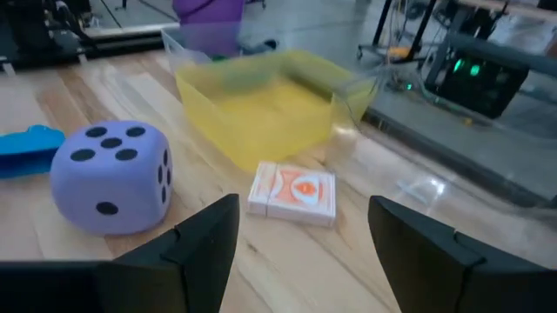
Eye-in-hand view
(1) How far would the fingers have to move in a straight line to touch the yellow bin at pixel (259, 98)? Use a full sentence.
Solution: The straight-line distance between the gripper tips and the yellow bin is 41.2 cm.
